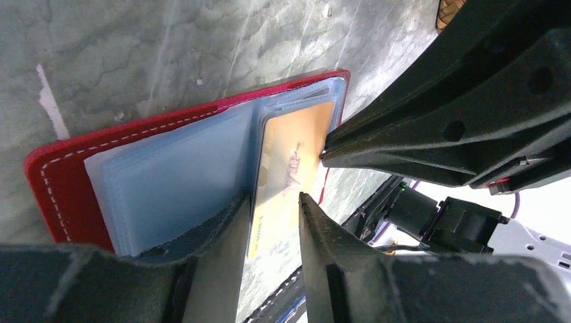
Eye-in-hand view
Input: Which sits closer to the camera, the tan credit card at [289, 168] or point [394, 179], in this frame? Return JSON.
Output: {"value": "tan credit card at [289, 168]"}
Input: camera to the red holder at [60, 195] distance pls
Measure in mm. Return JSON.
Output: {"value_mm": 80}
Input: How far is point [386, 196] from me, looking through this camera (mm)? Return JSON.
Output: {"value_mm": 415}
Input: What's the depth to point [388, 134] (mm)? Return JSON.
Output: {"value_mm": 137}
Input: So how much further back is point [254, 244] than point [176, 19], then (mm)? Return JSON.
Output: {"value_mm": 77}
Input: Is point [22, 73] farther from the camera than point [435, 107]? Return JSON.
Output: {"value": false}
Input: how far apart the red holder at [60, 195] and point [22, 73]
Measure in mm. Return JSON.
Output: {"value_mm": 33}
